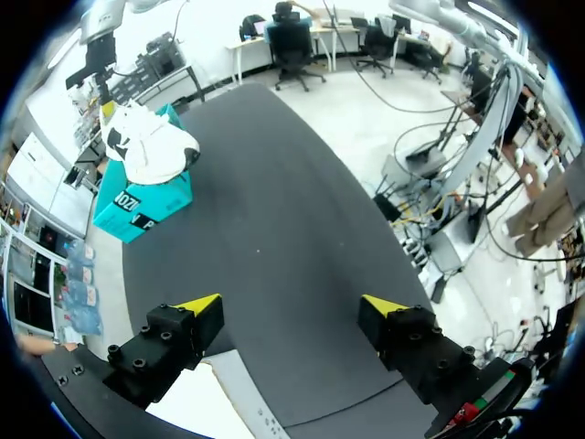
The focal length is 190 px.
Relative to the camera, the shoebox seen at (146, 203) sits at a depth of 0.378 m.
Point (217, 308) lies at roughly 0.099 m from the camera.
Measured in 3D, the distance from the shoebox seen at (146, 203) to point (402, 227) is 1.199 m.
The depth of point (440, 167) is 0.969 m.
The segment joining point (429, 283) and the shoe seen at (150, 146) has a length of 1.265 m.
Looking at point (402, 227) and the shoe seen at (150, 146), the camera sits closer to the shoe seen at (150, 146).
Weighing point (147, 281) against point (278, 72) for camera distance, the nearer is point (147, 281).
Measured from the camera, point (420, 232) is 0.979 m away.
